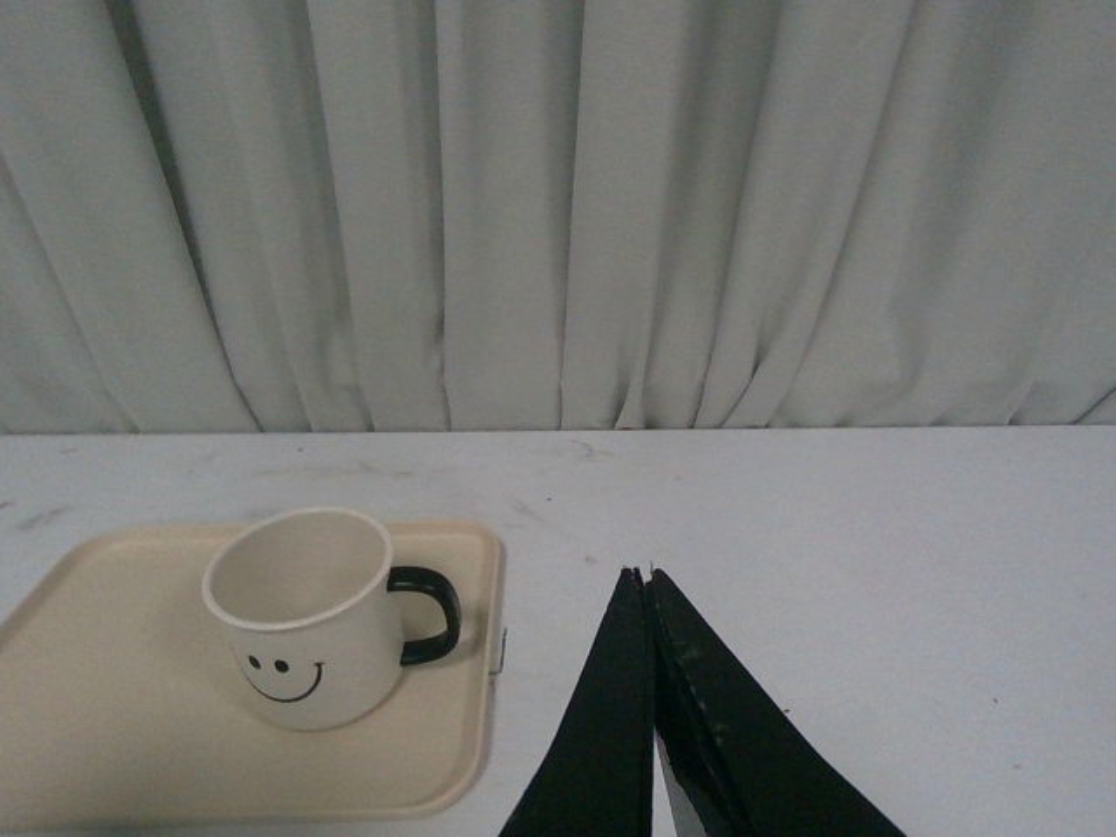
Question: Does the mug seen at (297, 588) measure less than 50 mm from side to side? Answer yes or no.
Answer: no

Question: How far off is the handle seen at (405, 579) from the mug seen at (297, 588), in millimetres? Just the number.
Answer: 94

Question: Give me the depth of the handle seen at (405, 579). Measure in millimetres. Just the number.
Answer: 359

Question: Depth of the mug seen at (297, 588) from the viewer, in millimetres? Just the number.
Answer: 411

